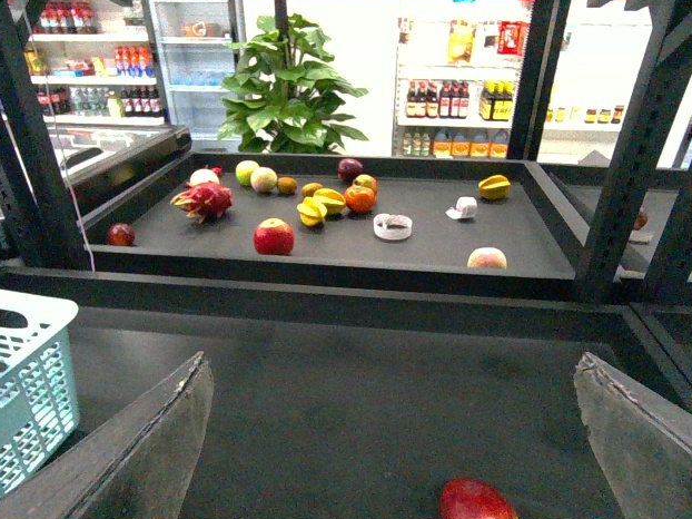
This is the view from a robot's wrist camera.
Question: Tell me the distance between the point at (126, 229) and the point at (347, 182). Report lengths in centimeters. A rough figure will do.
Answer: roughly 67cm

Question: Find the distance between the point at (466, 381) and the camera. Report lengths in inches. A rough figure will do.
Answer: I'd say 27in.

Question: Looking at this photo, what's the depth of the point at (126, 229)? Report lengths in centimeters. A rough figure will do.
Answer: Around 103cm.

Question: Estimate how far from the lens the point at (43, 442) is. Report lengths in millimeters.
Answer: About 536mm.

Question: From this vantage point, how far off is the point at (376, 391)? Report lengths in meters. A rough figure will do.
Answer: I'd estimate 0.67m.

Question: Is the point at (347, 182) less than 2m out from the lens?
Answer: yes

